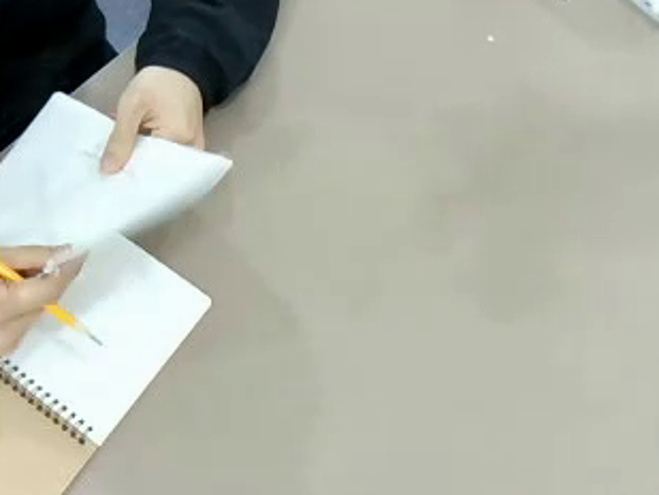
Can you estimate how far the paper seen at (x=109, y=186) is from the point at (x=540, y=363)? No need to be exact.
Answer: About 36 centimetres.
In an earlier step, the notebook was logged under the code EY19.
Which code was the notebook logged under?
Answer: Code EY19
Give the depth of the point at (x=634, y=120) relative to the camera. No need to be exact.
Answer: About 69 centimetres.
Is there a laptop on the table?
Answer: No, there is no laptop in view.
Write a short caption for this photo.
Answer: A person holding a yellow pencil handles white paper above a spiral notebook on a table.
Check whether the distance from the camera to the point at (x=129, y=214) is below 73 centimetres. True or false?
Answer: True.
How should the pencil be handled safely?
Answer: Hold it by the yellow shaft and keep the sharp tip pointed away from people.
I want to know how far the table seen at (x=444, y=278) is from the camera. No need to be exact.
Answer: About 61 centimetres.
